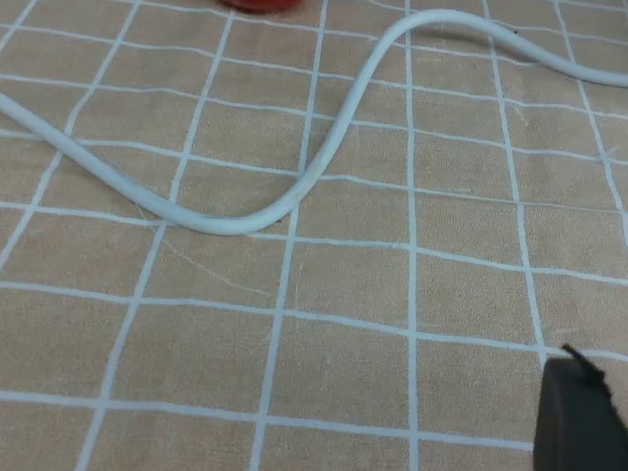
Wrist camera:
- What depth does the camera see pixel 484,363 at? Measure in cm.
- around 24.4 centimeters
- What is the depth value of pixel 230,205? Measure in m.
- around 0.276 meters
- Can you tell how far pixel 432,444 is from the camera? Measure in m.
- around 0.220 meters
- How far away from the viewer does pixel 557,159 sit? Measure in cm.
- around 33.6 centimeters
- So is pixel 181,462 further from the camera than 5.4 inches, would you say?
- yes
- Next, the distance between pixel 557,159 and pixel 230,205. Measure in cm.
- around 16.1 centimeters
